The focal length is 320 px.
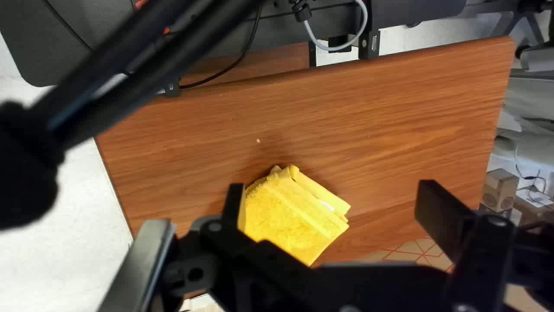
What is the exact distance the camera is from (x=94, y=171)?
1.05 m

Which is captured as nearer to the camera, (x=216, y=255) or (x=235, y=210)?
(x=216, y=255)

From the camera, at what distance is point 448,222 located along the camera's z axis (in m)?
0.13

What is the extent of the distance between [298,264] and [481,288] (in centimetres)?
4.4

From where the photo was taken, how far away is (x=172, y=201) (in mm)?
430

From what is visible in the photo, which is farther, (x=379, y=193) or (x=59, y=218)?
(x=59, y=218)

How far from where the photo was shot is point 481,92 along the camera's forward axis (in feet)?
1.65

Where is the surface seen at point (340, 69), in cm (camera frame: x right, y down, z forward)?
(8.3, -11.9, 42.8)

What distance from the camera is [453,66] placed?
46.9 centimetres

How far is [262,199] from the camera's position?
440 millimetres

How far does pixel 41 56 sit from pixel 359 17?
38.9 cm

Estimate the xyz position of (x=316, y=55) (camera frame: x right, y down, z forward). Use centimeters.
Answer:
(5.4, -14.8, 46.0)

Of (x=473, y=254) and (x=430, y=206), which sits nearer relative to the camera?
(x=473, y=254)

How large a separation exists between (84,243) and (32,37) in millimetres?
1001

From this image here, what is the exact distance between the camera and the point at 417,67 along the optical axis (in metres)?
0.45

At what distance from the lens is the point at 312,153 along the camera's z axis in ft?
1.50

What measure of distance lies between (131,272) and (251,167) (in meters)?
0.35
